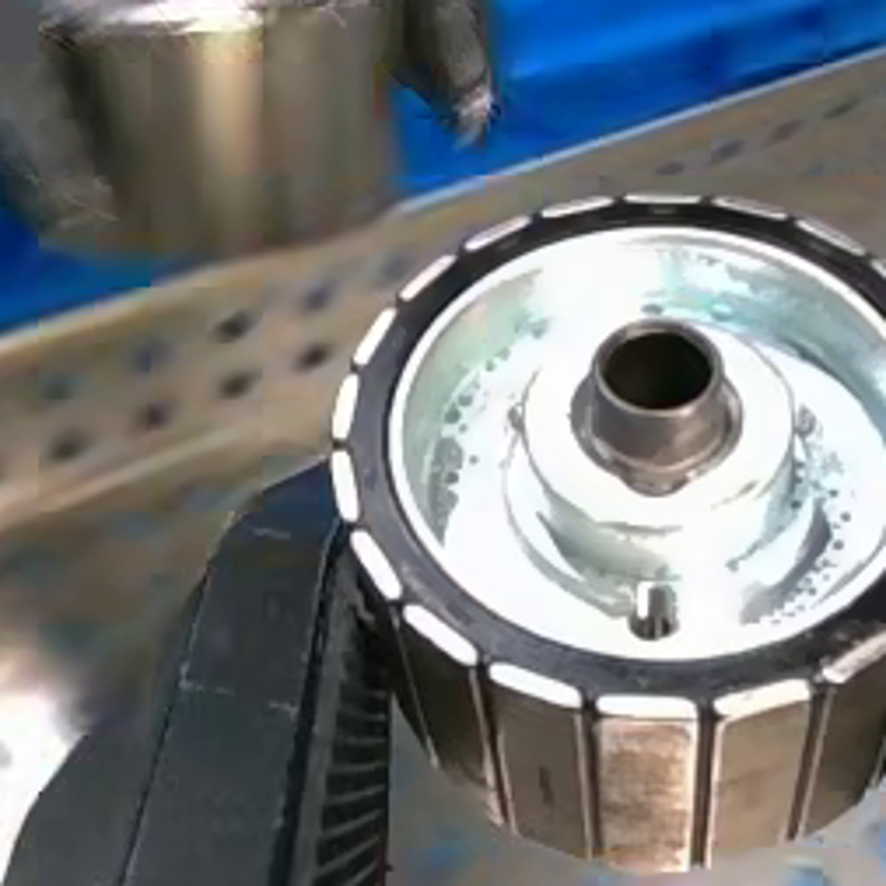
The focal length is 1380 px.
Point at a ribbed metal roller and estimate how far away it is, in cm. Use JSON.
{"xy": [663, 446], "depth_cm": 7.3}
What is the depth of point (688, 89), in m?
0.281
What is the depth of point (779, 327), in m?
0.087
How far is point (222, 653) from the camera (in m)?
0.071
